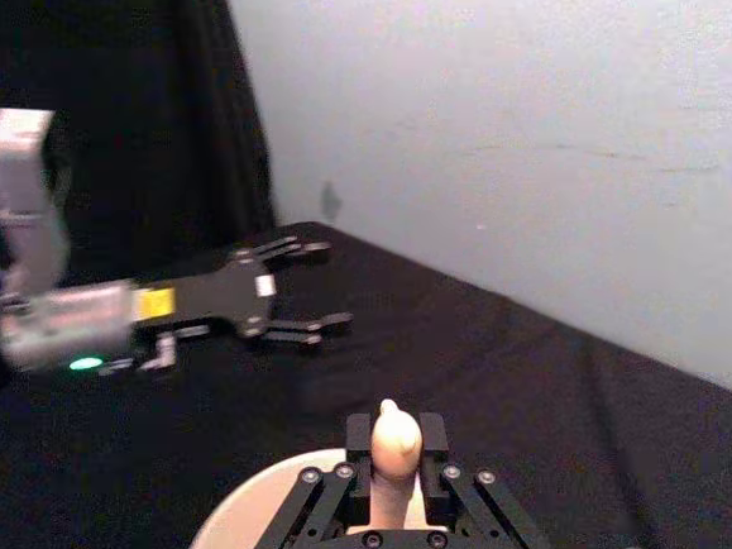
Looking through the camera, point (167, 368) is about 33.1 centimetres away.
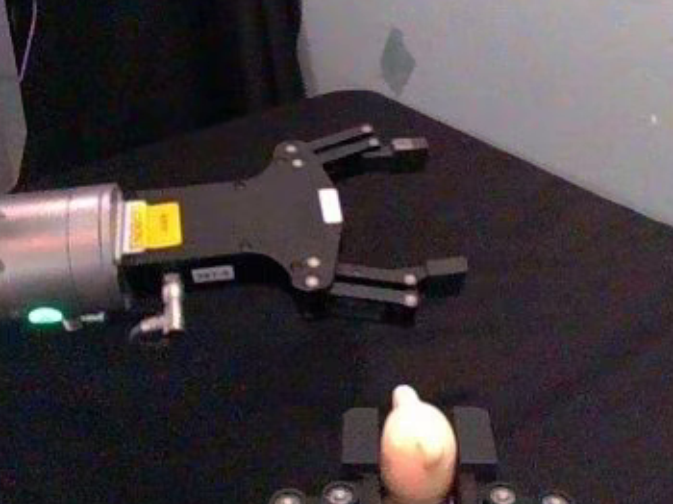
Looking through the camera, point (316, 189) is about 34.6 centimetres away.
